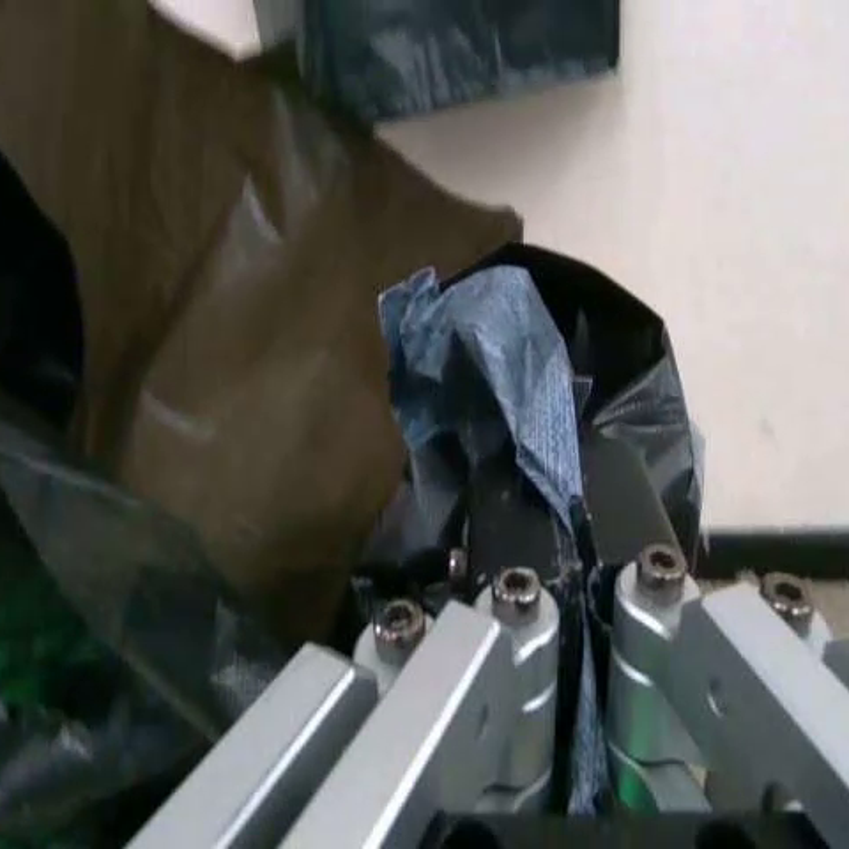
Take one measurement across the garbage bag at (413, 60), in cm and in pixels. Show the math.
Real size ≈ 21.8 cm
Edges: (299, 60), (616, 60)
Apparent size = 616 - 299 = 317 px
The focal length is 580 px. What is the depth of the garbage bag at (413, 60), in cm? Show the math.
Distance from the camera = focal length × real size / apparent size = 580 × 21.8 / 317 = 39.9 cm
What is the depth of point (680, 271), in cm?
48.2
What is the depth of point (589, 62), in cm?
40.9
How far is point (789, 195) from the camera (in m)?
0.443
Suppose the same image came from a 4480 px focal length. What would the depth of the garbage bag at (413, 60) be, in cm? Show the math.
Distance from the camera = focal length × real size / apparent size = 4480 × 21.8 / 317 = 308.1 cm
